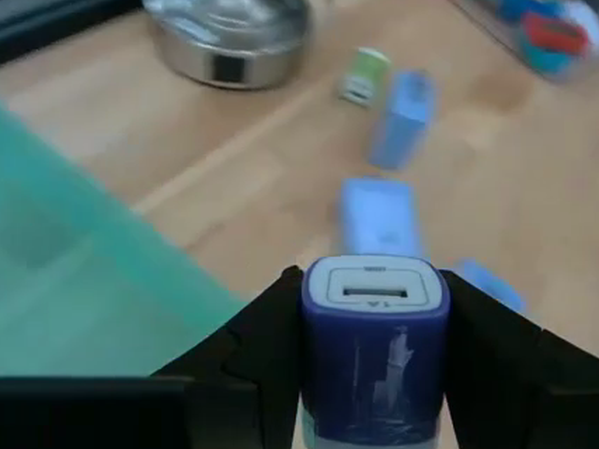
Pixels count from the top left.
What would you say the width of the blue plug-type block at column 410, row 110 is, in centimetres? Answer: 2.9cm
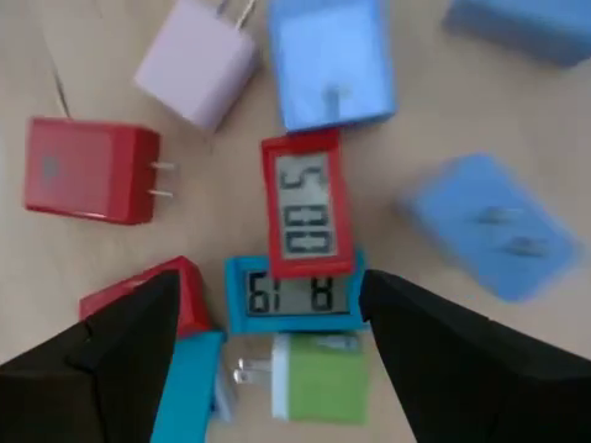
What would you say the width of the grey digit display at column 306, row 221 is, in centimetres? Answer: 2.1cm
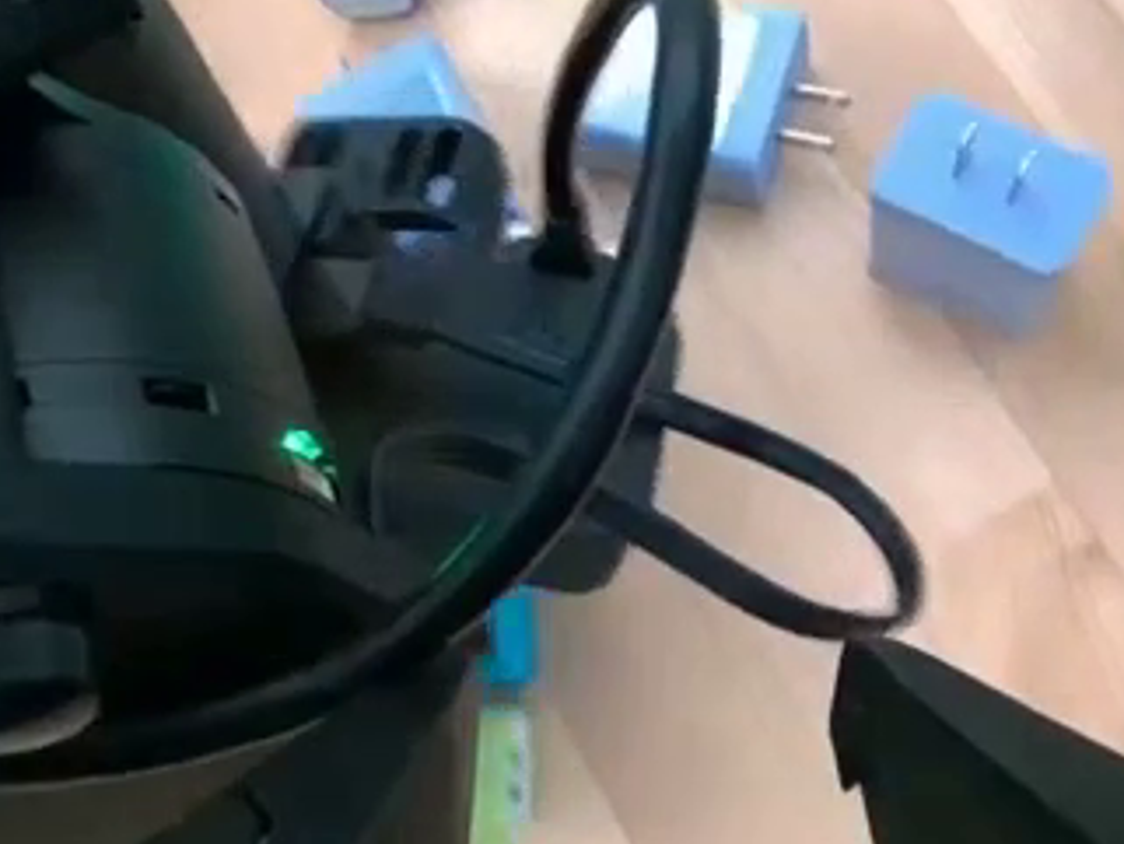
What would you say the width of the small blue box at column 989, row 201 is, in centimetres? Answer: 4.7cm
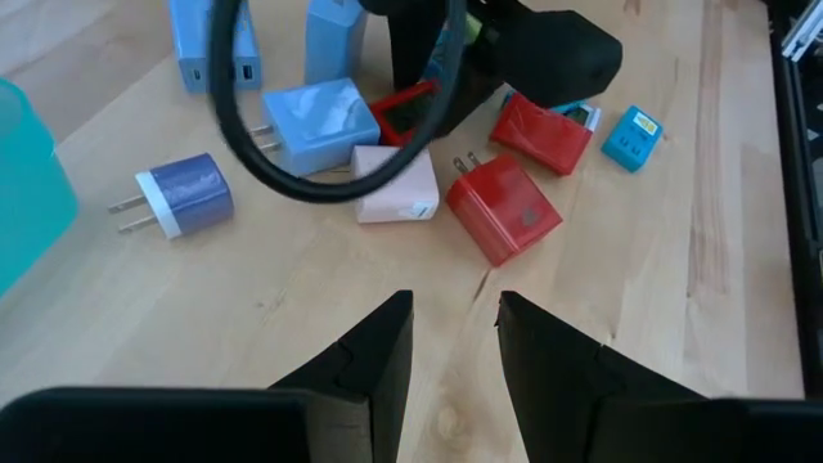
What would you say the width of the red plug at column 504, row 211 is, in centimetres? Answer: 4.9cm
